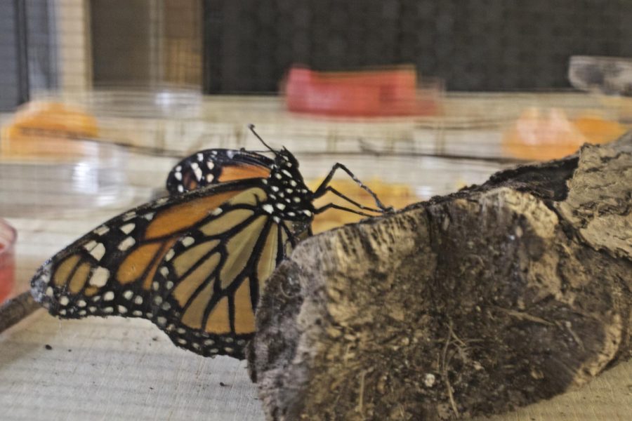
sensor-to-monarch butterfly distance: 171 millimetres
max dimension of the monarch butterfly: 60 millimetres
